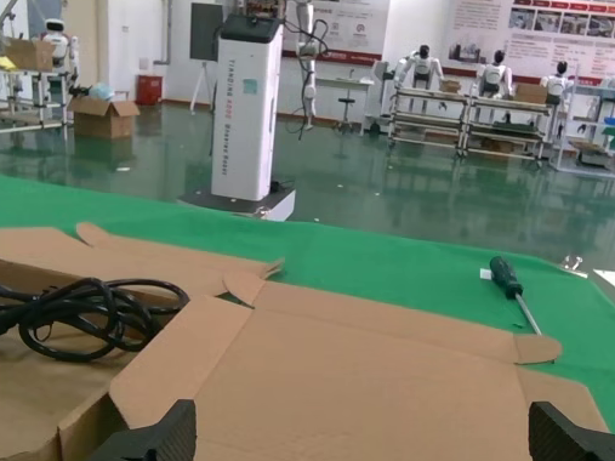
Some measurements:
Work out how far point (113, 305) is from the camera's viewpoint. No need to be exact. Say it as you would aloud.

thirty-nine centimetres

Point to any lid panel.

(348, 382)

which of point (104, 38) and point (365, 157) does the camera see from farther away

point (104, 38)

